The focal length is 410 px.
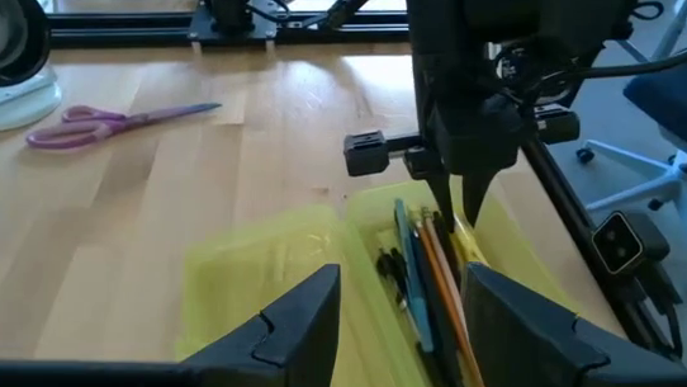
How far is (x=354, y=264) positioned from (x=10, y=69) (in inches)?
16.34

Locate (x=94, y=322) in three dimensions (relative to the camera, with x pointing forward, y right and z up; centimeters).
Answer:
(32.7, -20.0, -10.4)

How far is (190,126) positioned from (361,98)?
0.22 m

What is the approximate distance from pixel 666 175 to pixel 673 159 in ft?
0.79

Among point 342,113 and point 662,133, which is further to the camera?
point 662,133

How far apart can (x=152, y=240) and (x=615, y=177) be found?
1762 mm

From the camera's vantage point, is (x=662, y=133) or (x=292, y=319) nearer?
(x=292, y=319)

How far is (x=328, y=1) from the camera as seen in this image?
696mm

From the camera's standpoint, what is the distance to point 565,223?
1.365 ft

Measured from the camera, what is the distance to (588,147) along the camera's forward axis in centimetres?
165.6

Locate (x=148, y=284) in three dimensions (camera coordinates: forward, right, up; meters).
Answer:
(0.352, -0.168, -0.079)

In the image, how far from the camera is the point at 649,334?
0.33 metres

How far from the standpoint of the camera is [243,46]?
0.63 m

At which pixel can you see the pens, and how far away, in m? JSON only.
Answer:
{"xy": [434, 300], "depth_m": 0.336}

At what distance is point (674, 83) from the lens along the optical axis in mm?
1169

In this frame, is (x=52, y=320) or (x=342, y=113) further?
(x=342, y=113)

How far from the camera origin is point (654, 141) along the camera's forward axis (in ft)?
5.53

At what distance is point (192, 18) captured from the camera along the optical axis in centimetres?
65.4
